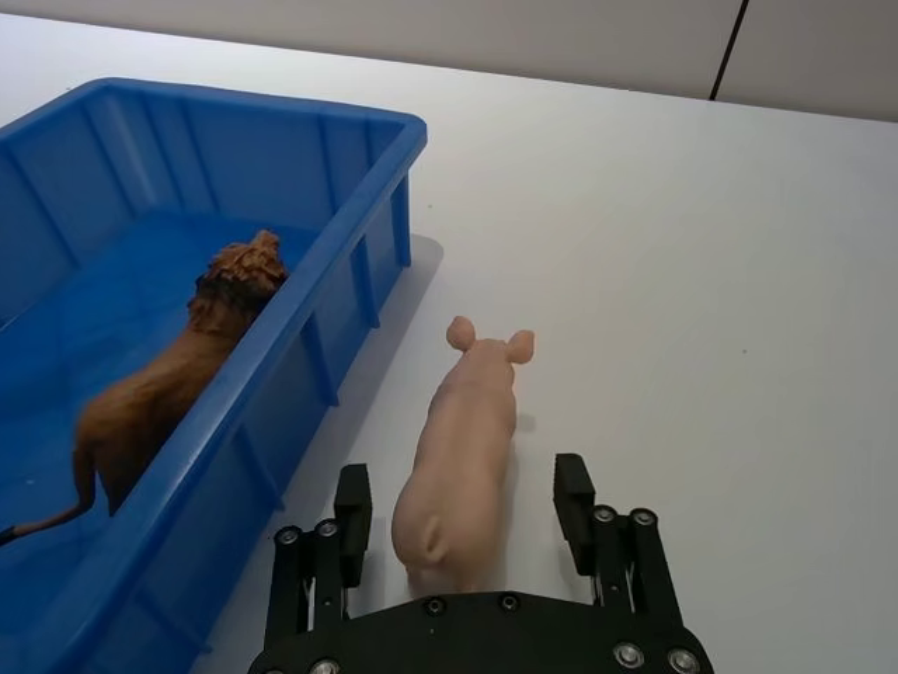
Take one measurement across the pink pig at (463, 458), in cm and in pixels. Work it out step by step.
Physical span ≈ 2.7 cm
Edges: (416, 450), (510, 466)
Span in pixels = √((510 − 416)² + (466 − 450)²) = 95 px
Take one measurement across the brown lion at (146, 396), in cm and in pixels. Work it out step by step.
Physical span ≈ 11.6 cm
Edges: (51, 527), (267, 231)
Span in pixels = √((267 − 51)² + (527 − 231)²) = 366 px
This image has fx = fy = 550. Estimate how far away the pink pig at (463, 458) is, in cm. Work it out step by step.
Distance = focal length × physical span / span in pixels = 550 × 2.7 / 95 = 15.6 cm
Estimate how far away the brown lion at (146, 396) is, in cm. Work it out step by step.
Distance = focal length × physical span / span in pixels = 550 × 11.6 / 366 = 17.4 cm
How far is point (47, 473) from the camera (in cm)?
20.0
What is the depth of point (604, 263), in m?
0.296
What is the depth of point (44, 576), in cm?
17.5
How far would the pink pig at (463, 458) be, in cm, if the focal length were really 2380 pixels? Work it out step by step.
Distance = focal length × physical span / span in pixels = 2380 × 2.7 / 95 = 67.6 cm
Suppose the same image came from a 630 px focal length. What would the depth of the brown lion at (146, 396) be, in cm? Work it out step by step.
Distance = focal length × physical span / span in pixels = 630 × 11.6 / 366 = 20.0 cm
